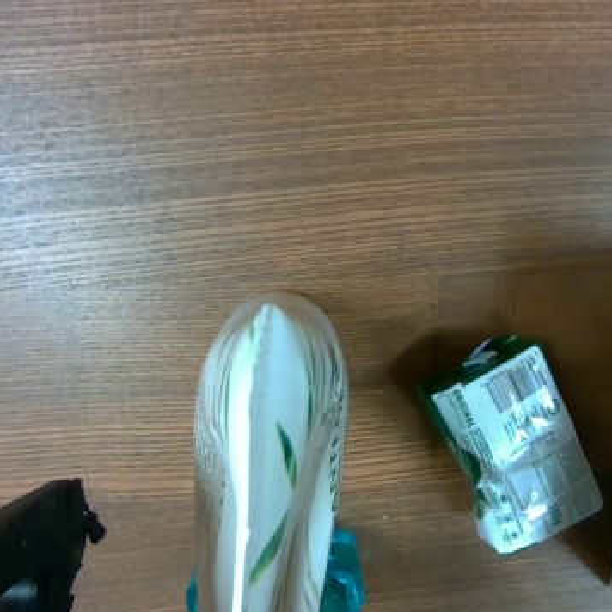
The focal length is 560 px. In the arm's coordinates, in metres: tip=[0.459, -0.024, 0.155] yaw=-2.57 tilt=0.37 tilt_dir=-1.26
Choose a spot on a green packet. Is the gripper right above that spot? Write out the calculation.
Green packet: at (495, 406)
Spot straight below the gripper: (319, 348)
Gap right in the picture ≈ 0.075 m
Gap up in the picture ≈ -0.021 m
Picture right, in the arm's axes = (cos(yaw), sin(yaw)) = (cos(-2.57), sin(-2.57)) = (-0.841, -0.541)
Picture up, in the arm's axes = (-sin(yaw), cos(yaw)) = (0.541, -0.841)
Move = gap right × picture right + gap up × picture up = 0.075 × (-0.841, -0.541) + (-0.021) × (0.541, -0.841) = (-0.074, -0.023) m
Target = tip + move = (0.459, -0.024) + (-0.074, -0.023) = (0.385, -0.047) m
Distance to move = √((-0.074)² + (-0.023)²) = 0.077 m
Lined up (within 0.02 m)? 0.077 ≥ 0.02, so no
